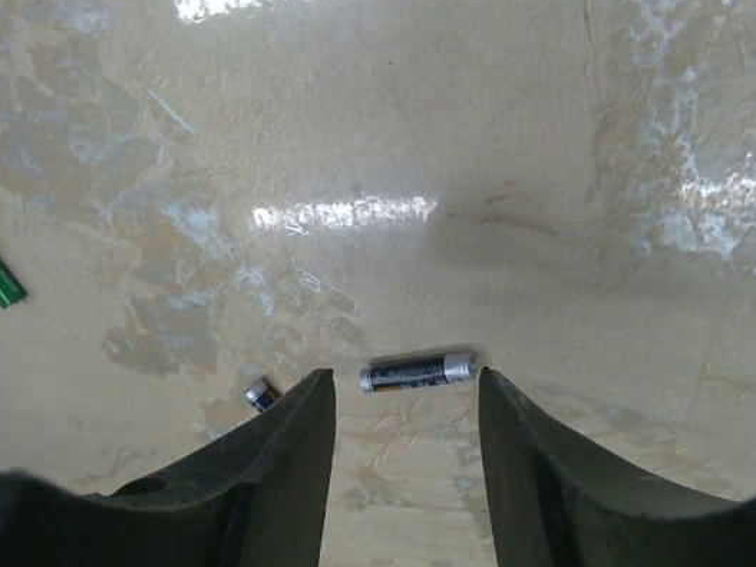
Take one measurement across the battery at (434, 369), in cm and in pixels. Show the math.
True size ≈ 4.3 cm
Edge pixels: (361, 378), (475, 365)
Size in pixels = √((475 − 361)² + (378 − 365)²) = 115 px
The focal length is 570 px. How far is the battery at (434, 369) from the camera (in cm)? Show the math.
Distance = focal length × true size ÷ size in pixels = 570 × 4.3 ÷ 115 = 21.3 cm
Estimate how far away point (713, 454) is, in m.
0.190
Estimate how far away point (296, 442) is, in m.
0.096
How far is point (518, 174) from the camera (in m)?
0.164
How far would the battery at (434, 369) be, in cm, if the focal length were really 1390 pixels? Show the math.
Distance = focal length × true size ÷ size in pixels = 1390 × 4.3 ÷ 115 = 52.0 cm
